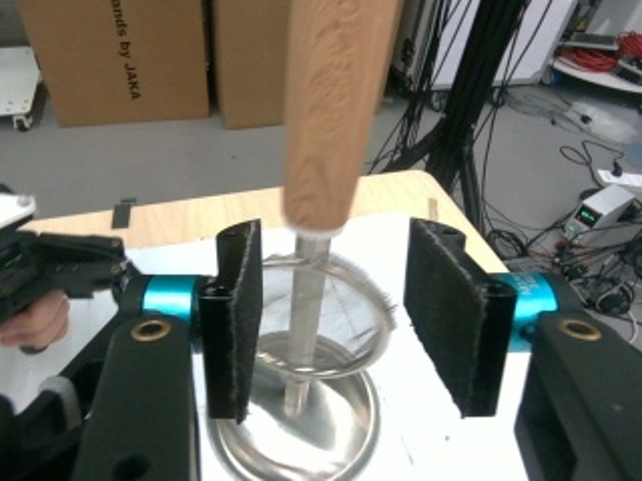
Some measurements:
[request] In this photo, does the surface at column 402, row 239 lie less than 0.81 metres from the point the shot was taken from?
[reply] yes
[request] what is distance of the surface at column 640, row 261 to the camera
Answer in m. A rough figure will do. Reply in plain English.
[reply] The surface at column 640, row 261 lies at roughly 1.5 metres from the camera.
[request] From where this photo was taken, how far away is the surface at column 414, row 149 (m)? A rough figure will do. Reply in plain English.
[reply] The surface at column 414, row 149 is at a depth of 1.4 metres.
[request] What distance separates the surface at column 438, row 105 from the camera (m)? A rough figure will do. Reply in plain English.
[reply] The surface at column 438, row 105 has a depth from the camera of 2.2 metres.
